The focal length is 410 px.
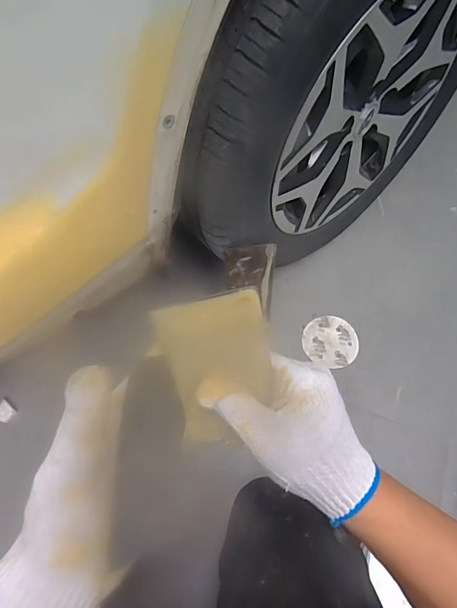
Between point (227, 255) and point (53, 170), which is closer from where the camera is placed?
point (53, 170)

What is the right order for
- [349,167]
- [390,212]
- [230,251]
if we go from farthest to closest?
[390,212] → [349,167] → [230,251]

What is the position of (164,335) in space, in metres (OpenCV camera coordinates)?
(-0.044, 0.021, 0.282)

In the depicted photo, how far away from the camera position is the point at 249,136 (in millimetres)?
529

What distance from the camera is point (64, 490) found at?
210 millimetres

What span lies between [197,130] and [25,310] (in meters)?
0.309

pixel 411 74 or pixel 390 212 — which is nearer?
pixel 411 74

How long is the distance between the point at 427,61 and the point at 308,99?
350 millimetres

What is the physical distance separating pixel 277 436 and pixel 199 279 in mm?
676

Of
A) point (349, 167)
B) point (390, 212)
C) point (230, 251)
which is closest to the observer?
point (230, 251)

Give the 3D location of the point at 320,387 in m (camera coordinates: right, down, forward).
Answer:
(0.063, 0.057, 0.281)

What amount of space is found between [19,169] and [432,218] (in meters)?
1.056

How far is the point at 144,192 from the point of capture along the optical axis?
45.0cm

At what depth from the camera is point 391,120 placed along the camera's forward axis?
2.749 ft

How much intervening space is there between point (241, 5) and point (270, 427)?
0.452 meters

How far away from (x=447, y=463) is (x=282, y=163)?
2.171ft

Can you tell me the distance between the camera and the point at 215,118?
20.21 inches

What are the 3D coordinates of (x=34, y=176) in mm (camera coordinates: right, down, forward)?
(-160, -105, 338)

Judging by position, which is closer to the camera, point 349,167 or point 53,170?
point 53,170

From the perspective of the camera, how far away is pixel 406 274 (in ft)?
3.326

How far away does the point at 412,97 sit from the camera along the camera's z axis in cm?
82.3

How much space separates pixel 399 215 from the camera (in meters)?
1.074

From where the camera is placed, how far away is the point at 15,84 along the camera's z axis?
11.81 inches
